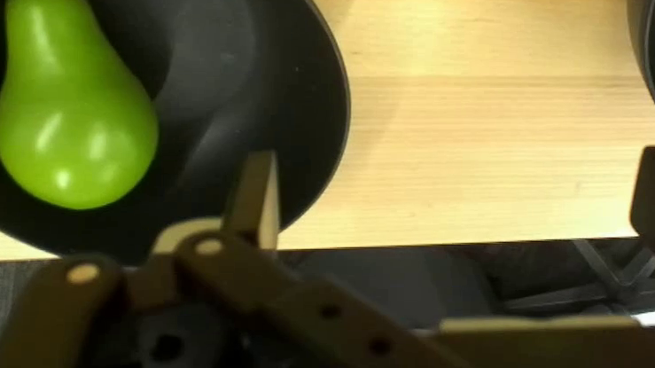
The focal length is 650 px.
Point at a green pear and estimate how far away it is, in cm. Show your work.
Position in the image: (73, 108)
Edge pixels: (4, 21), (119, 198)
Span in pixels = √((119 − 4)² + (198 − 21)²) = 211 px
Real span ≈ 8.5 cm
Depth = focal length × real span ÷ span in pixels = 650 × 8.5 ÷ 211 = 26.2 cm
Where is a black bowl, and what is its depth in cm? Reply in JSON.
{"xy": [210, 28], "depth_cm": 28.8}
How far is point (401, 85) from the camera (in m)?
0.331
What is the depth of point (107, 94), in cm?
26.8
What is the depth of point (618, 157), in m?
0.360
